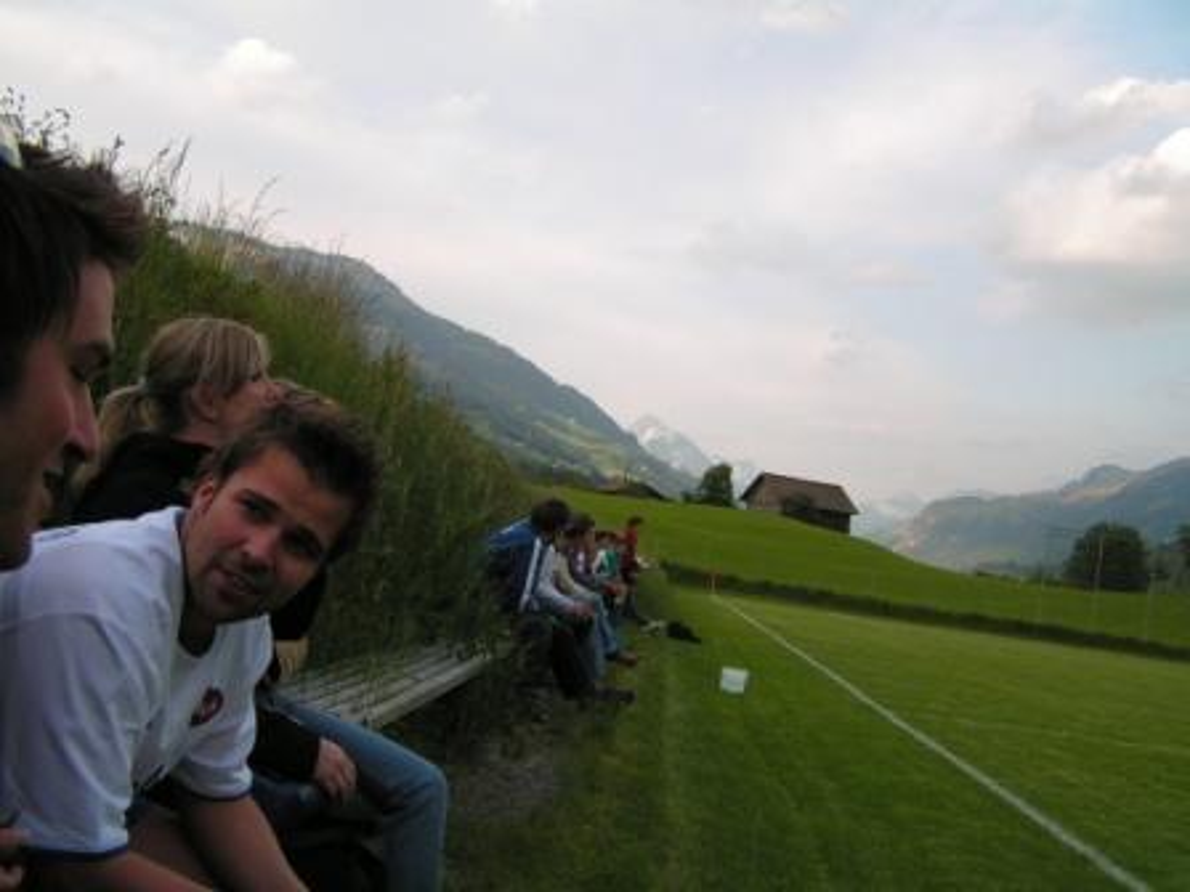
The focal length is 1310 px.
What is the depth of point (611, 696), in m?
8.195
